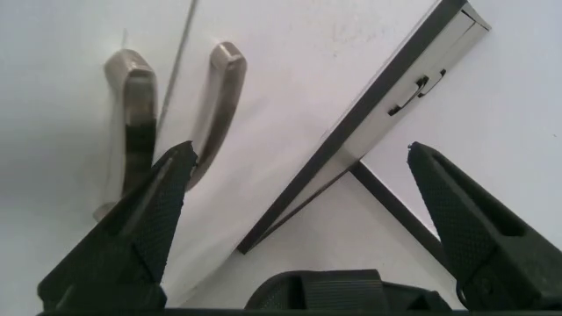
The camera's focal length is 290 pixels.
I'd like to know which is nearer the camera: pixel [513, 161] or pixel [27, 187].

Pixel [27, 187]

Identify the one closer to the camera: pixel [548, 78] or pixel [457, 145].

Pixel [548, 78]

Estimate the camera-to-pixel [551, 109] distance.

Approx. 0.771 meters

